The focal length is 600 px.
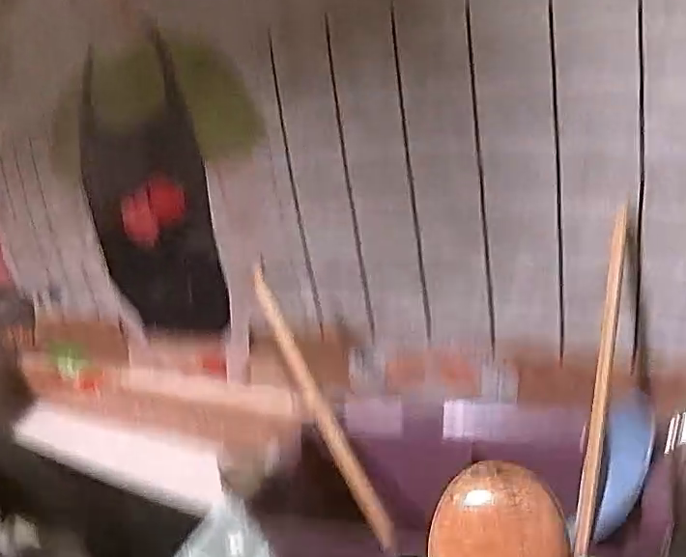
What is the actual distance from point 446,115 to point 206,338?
272 mm

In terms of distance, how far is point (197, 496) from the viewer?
45.0cm

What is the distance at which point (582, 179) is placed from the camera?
0.878 feet

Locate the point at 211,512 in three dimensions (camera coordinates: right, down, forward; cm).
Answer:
(-10.7, 16.8, 42.0)

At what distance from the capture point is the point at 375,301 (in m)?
0.366

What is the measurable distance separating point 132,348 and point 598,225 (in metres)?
0.435

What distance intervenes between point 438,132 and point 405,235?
0.209 feet

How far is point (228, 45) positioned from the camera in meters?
0.353

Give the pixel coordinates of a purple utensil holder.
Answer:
(349, 539)

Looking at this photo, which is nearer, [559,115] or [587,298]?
[559,115]

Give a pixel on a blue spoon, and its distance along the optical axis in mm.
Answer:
[624, 481], 228 mm

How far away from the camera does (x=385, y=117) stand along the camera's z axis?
1.031ft

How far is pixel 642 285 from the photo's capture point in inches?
10.58

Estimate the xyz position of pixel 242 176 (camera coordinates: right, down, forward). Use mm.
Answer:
(-68, -68, 386)

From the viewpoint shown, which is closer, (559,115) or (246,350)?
(559,115)

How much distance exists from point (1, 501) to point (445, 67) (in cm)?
55.1

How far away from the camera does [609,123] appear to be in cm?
25.1

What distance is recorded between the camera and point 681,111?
0.751 ft

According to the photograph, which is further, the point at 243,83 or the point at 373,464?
the point at 243,83
